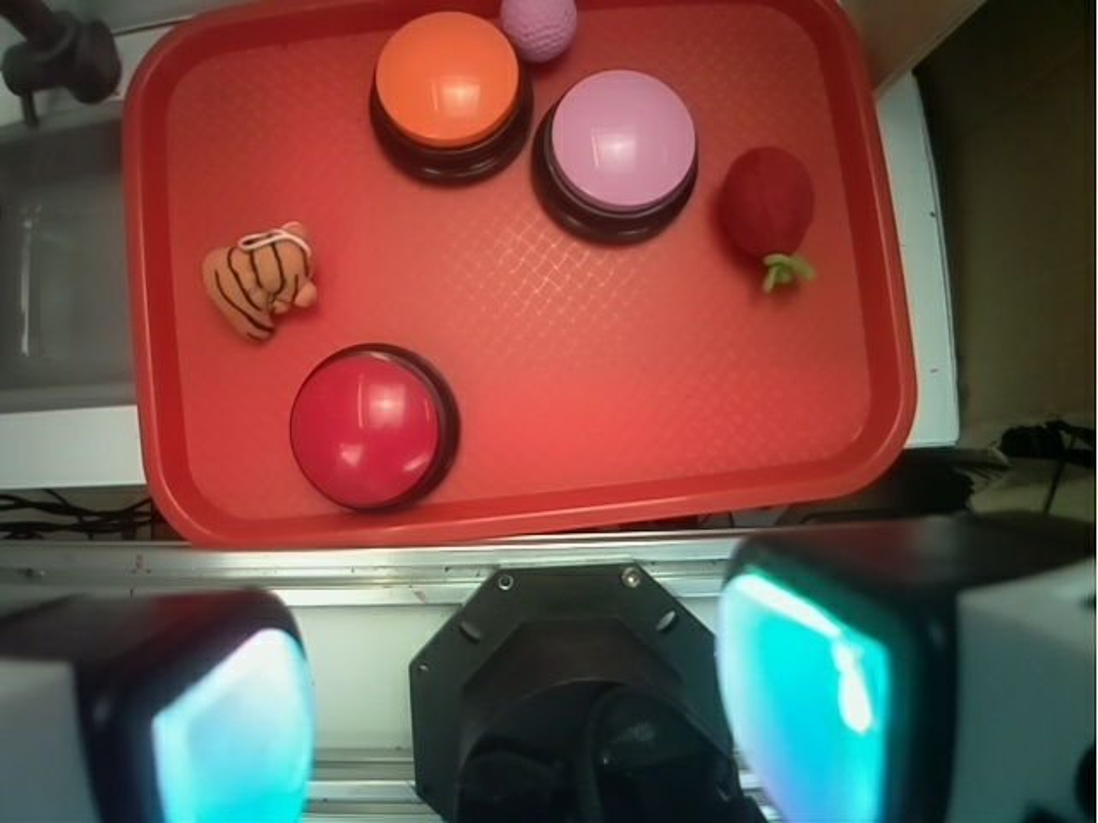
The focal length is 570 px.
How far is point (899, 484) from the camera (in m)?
0.32
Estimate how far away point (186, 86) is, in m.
0.30
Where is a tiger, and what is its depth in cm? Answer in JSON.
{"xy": [258, 283], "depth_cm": 27.4}
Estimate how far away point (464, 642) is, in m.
0.27
